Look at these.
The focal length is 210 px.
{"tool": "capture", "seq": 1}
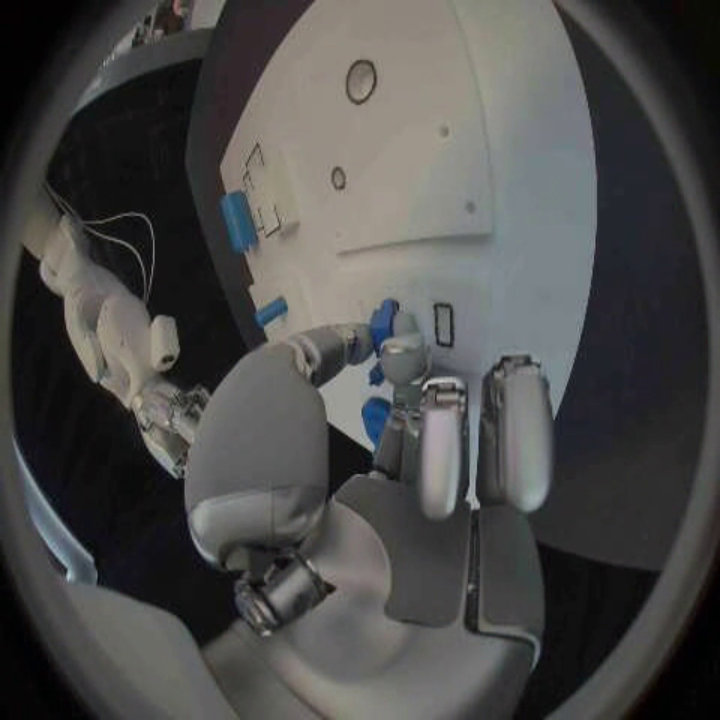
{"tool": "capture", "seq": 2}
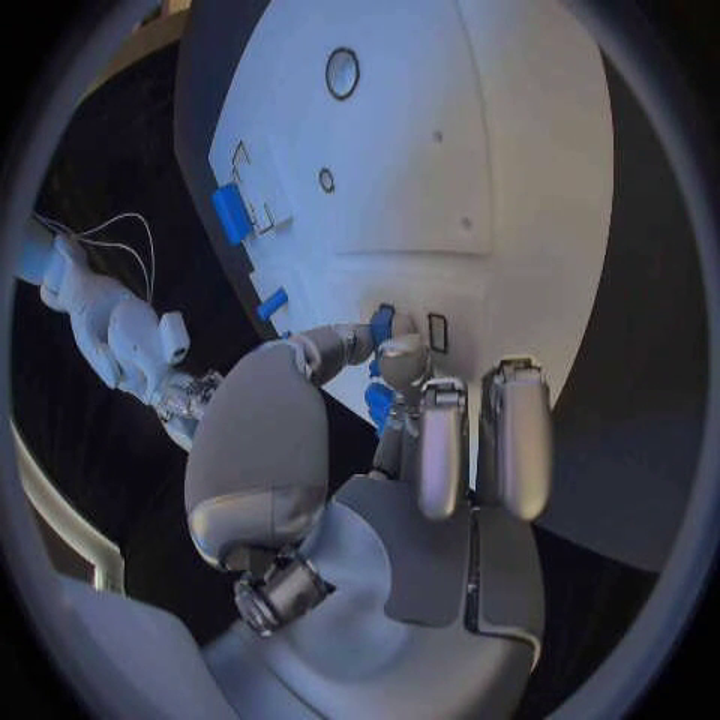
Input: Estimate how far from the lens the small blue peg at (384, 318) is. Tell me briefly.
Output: Its depth is about 129 millimeters.
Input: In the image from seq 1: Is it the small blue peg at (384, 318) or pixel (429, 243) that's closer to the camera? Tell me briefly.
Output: Should be pixel (429, 243).
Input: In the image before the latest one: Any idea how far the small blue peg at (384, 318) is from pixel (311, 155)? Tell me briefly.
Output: Straight line: 115 millimeters.
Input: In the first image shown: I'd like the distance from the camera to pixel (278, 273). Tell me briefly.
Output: The camera is 221 millimeters from pixel (278, 273).
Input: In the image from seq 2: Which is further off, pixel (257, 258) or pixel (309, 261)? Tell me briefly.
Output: Pixel (257, 258) lies farther out.
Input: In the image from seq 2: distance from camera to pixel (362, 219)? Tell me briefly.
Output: It's about 109 millimeters away.
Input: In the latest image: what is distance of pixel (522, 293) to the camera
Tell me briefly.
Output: That's 74 millimeters.
